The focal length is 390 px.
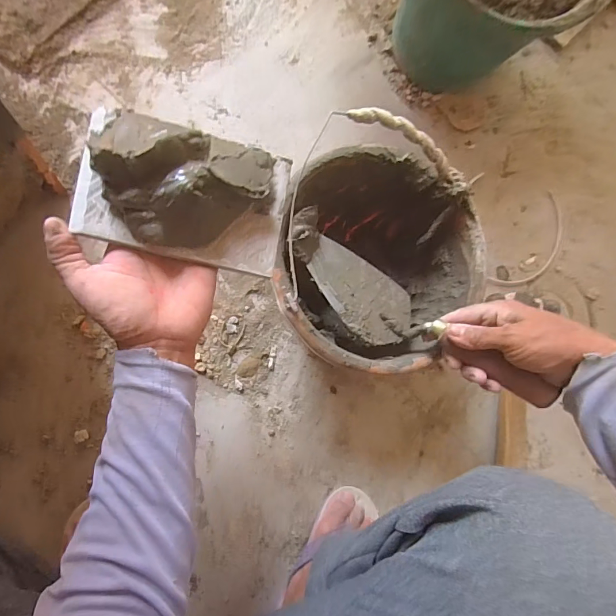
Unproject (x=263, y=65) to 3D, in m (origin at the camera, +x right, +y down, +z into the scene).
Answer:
(-0.082, -0.374, 0.684)

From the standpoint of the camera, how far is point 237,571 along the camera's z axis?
0.50 meters

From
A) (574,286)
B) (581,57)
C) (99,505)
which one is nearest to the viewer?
(99,505)

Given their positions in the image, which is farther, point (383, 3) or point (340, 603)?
point (383, 3)

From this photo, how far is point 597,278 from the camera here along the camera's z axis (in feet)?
2.41

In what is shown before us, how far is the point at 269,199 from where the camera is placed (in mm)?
321

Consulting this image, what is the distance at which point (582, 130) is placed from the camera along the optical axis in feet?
2.57

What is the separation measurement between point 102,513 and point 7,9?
0.75m

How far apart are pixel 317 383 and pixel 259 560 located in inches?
10.57

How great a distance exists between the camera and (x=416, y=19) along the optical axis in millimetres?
640

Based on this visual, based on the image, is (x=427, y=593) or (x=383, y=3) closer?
(x=427, y=593)

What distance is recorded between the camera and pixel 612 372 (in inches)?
13.83

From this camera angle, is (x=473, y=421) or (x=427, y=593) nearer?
(x=427, y=593)

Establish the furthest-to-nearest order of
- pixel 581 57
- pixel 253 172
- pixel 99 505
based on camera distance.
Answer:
pixel 581 57 → pixel 253 172 → pixel 99 505

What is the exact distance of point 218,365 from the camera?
1.837 ft

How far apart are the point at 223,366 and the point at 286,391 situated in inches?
4.00

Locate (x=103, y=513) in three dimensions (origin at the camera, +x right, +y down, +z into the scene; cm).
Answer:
(-14.3, 14.4, 23.9)

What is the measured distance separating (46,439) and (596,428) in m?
0.62

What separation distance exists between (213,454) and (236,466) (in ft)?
0.12

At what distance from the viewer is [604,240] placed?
0.74 meters

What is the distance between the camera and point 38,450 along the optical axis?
470 millimetres

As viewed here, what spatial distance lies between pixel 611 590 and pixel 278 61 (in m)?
0.75

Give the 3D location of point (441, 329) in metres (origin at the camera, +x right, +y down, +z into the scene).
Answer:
(0.131, 0.027, 0.429)
